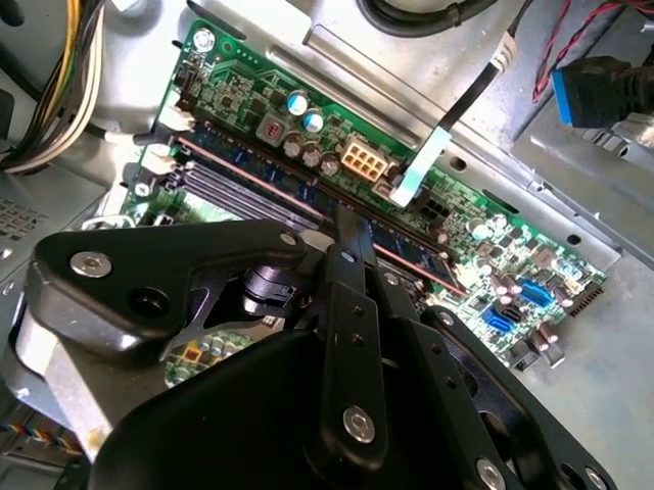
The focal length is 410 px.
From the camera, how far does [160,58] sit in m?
0.171

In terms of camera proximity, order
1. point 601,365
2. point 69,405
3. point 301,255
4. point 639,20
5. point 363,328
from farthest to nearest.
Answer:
point 601,365 → point 639,20 → point 301,255 → point 363,328 → point 69,405

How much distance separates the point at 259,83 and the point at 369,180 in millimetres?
64

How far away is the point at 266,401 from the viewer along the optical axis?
0.223ft

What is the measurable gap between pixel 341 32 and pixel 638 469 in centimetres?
23.4

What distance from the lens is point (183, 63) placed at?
0.163 m

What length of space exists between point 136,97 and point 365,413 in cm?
17.1

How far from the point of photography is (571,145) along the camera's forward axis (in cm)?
16.1

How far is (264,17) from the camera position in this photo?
16.1 cm

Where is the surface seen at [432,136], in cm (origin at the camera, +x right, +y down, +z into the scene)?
(4.5, -4.5, 16.8)

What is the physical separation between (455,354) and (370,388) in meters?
0.046

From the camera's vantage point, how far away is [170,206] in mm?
194

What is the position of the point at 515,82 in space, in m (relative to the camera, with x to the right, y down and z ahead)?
(0.088, -0.075, 0.186)

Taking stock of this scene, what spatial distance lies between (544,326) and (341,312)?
0.199 m

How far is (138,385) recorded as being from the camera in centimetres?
6.5

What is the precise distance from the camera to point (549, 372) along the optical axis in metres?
0.236

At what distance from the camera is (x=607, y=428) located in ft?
0.647

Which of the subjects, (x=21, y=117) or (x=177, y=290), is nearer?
(x=177, y=290)

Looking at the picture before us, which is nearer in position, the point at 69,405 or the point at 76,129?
the point at 69,405

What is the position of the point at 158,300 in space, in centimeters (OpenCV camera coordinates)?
(-3.0, 1.0, 7.2)

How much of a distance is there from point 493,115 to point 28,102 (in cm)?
21.3

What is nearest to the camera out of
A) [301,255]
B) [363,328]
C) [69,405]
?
[69,405]

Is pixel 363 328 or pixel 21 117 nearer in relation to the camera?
pixel 363 328
